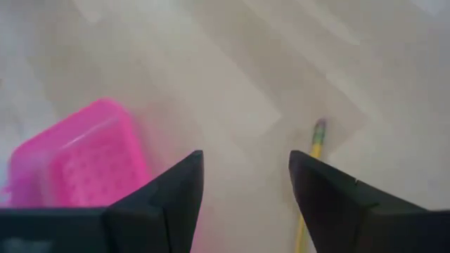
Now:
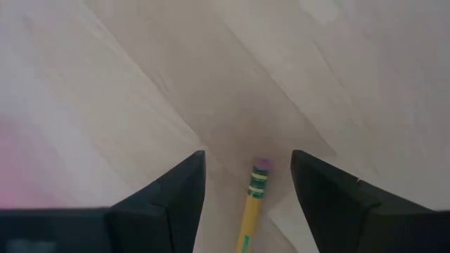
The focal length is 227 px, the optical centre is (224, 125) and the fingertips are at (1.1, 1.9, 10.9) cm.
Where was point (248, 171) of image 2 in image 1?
[312, 127]
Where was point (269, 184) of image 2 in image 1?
[327, 136]
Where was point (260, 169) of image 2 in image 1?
[320, 126]
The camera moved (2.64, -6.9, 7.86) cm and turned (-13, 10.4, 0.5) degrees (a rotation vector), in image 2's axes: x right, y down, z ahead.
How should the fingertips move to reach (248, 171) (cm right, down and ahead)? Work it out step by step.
Match in image 1: (312, 127)
Lens distortion: small
Corrected for the turn = (312, 127) rotated by (13, -10.4, -0.5) degrees = (268, 75)
Parallax in y = 75 - 171 = -96 px
Pixels from centre = 75 - 125 = -50 px
Depth = (focal length * move down - pixels from centre * move ahead) / parallax = (227 * (-6.9) - (-50) * 7.86) / (-96) = (-1566.3 - (-393)) / (-96) = -1173.3 / (-96) = 12.2 cm
Right of the camera = (x - centre x) * depth / focal length = (248 - 224) * 12.2 / 227 = 1.3 cm
Down from the camera = (y - centre y) * depth / focal length = (171 - 125) * 12.2 / 227 = 2.5 cm
Offset = (right, down, depth) - fingertips = (1.3, 2.5, 12.2) - (1.1, 1.9, 10.9) = (0.2, 0.6, 1.3) cm
Between the fingers? maybe
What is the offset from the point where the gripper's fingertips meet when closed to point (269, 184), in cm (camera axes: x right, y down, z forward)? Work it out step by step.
Match in image 1: (327, 136)
Lens distortion: small
Corrected for the turn = (327, 136) rotated by (13, -10.4, -0.5) degrees = (281, 84)
Parallax in y = 84 - 184 = -100 px
Pixels from centre = 84 - 125 = -41 px
Depth = (focal length * move down - pixels from centre * move ahead) / parallax = (227 * (-6.9) - (-41) * 7.86) / (-100) = (-1566.3 - (-322.26)) / (-100) = -1244.04 / (-100) = 12.4 cm
Right of the camera = (x - centre x) * depth / focal length = (269 - 224) * 12.4 / 227 = 2.5 cm
Down from the camera = (y - centre y) * depth / focal length = (184 - 125) * 12.4 / 227 = 3.2 cm
Offset = (right, down, depth) - fingertips = (2.5, 3.2, 12.4) - (1.1, 1.9, 10.9) = (1.4, 1.3, 1.5) cm
Between the fingers? no
